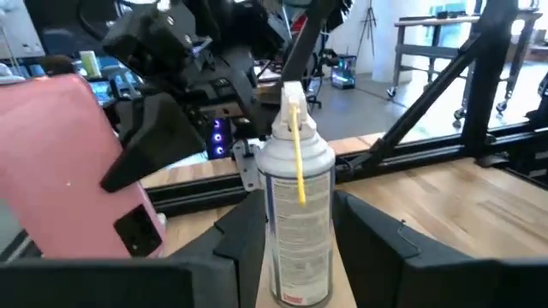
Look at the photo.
Q: If the robot turns its camera a little to the left, does the pink phone seen at x=82, y=222 move toward the middle of the view?
A: yes
Q: If you average the pixel positions of the pink phone seen at x=82, y=222 and the spray can seen at x=300, y=248, is the result to the right or left of the spray can seen at x=300, y=248?
A: left
